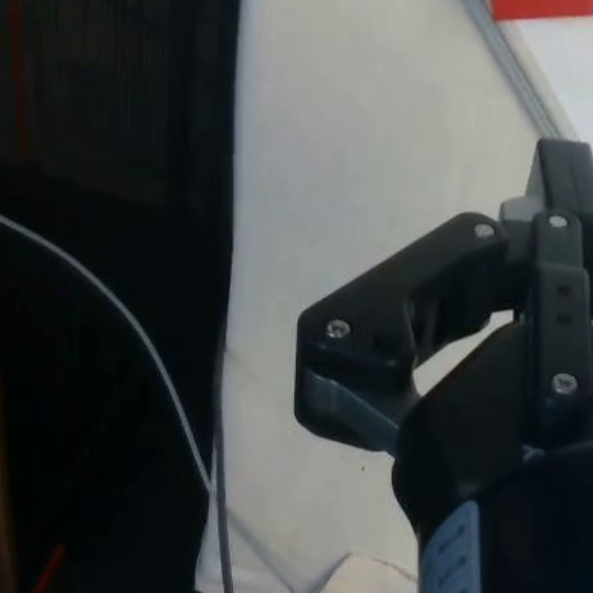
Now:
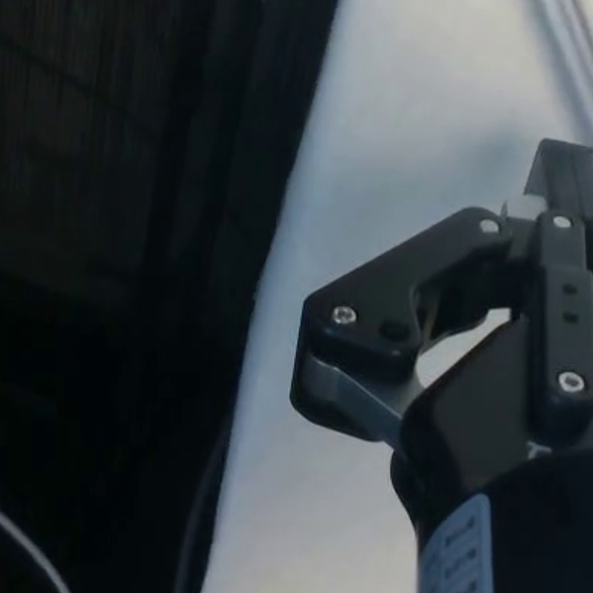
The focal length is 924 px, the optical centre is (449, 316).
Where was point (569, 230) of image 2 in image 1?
moved
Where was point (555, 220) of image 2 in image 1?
moved
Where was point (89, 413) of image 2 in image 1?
[139, 293]
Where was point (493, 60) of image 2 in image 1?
out of view
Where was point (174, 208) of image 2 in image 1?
[191, 98]
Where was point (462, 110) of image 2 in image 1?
out of view
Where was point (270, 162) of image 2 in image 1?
hidden
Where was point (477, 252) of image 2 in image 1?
moved
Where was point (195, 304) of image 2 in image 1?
[218, 184]
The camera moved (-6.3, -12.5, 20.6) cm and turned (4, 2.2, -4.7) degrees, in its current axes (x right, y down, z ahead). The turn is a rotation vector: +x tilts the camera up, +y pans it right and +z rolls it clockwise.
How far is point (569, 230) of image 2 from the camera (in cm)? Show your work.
Match in image 1: it moved, so can't triangulate
Depth ≈ 19.1 cm
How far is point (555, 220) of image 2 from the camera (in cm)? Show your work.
Match in image 1: it moved, so can't triangulate
Depth ≈ 19.5 cm
